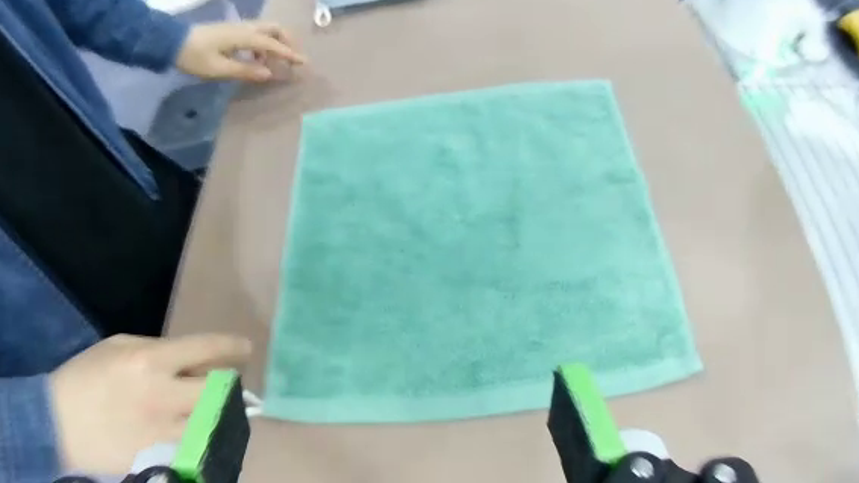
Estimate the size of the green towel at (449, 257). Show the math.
Physical span ≈ 33.4 cm
Opposite edges: (282, 280), (656, 229)
Span in pixels = √((656 − 282)² + (280 − 229)²) = 377 px
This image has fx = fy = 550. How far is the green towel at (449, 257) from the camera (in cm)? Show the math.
Distance from the camera = focal length × physical span / span in pixels = 550 × 33.4 / 377 = 48.7 cm
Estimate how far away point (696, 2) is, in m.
0.822
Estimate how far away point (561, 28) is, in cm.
62.8
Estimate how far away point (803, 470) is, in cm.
30.1
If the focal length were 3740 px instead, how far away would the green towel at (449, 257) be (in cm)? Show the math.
Distance from the camera = focal length × physical span / span in pixels = 3740 × 33.4 / 377 = 331.3 cm
